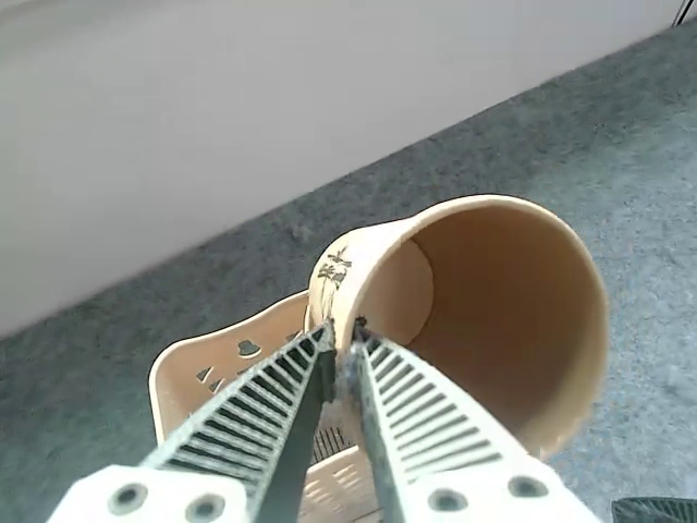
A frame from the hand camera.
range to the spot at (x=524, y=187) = 17.6 inches
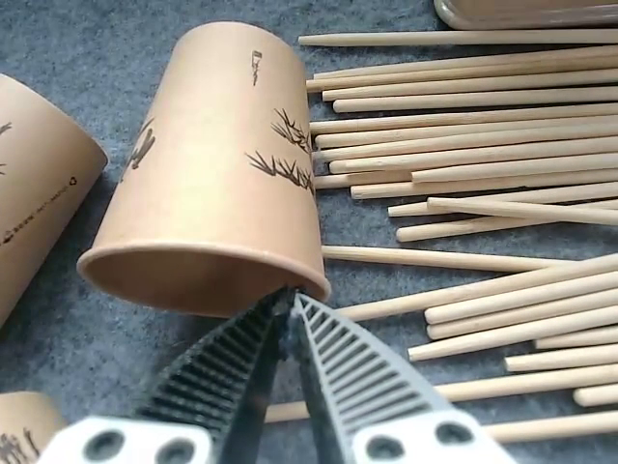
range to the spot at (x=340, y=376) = 3.7 inches
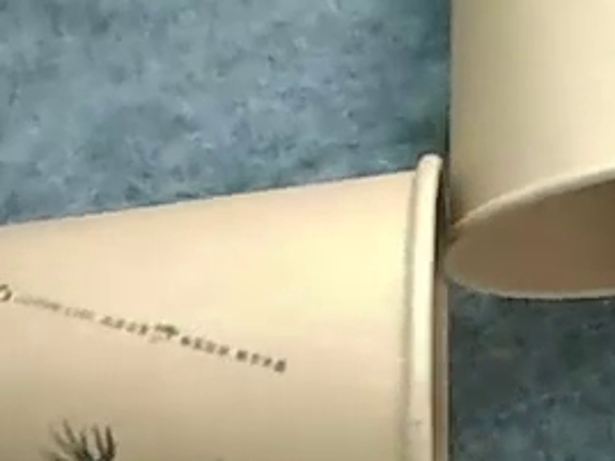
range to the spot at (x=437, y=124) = 8.9 inches
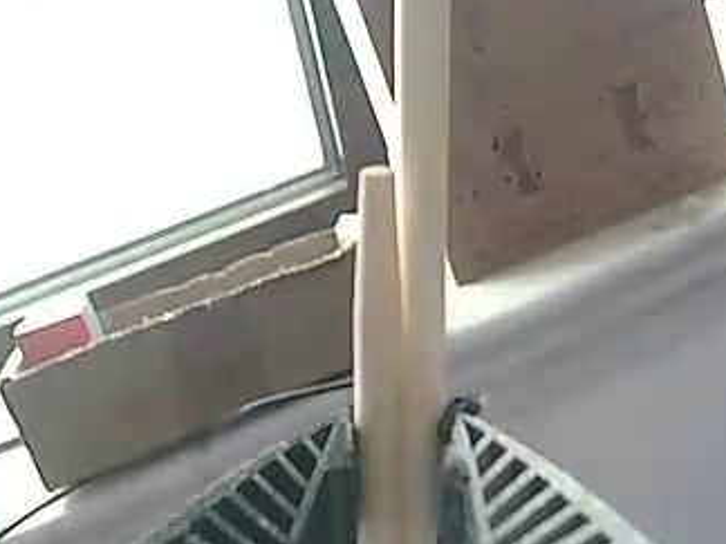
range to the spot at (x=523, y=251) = 21.1 inches
